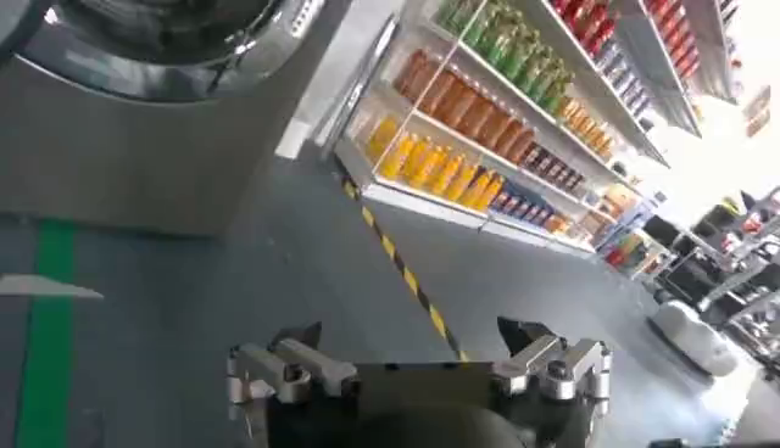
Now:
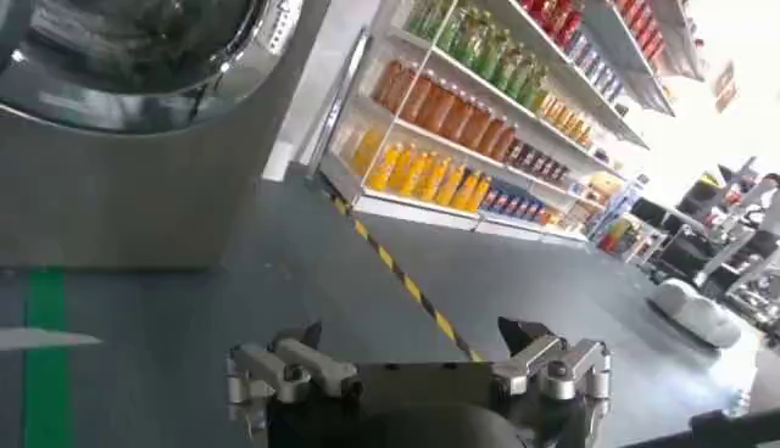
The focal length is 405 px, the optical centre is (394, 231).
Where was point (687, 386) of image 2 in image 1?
[676, 410]
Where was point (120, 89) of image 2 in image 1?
[144, 57]
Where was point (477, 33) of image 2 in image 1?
[505, 32]
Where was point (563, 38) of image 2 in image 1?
[594, 45]
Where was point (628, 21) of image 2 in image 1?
[664, 35]
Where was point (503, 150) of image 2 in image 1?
[520, 152]
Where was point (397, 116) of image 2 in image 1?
[416, 107]
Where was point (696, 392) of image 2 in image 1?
[684, 417]
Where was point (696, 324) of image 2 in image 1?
[693, 349]
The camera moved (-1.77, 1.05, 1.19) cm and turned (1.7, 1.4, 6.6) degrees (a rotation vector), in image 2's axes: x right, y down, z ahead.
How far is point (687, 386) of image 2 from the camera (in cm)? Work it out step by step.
In image 1: (676, 410)
Lens distortion: small
Without the rotation = (676, 410) rotated by (-1.7, -1.4, -6.6) degrees = (684, 388)
Disparity in x = 684 − 687 = -3 px, too small to triangulate
Depth ≈ 203.1 cm
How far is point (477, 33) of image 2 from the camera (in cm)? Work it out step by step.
In image 1: (505, 32)
Lens distortion: small
Without the rotation = (505, 32) rotated by (-1.7, -1.4, -6.6) degrees = (471, 37)
Disparity in x = 471 − 477 = -6 px, too small to triangulate
Depth ≈ 153.1 cm
